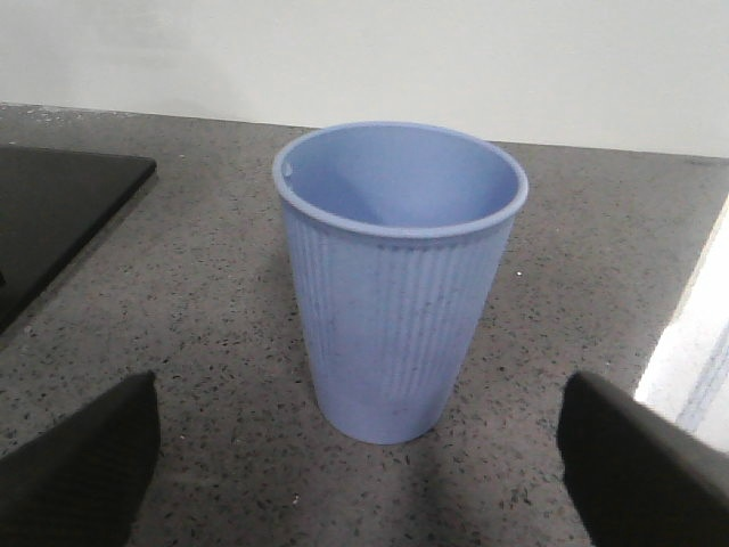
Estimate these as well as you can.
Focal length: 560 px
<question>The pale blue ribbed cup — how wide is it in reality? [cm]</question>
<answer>6.6 centimeters</answer>
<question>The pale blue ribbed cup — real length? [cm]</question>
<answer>11.1 centimeters</answer>
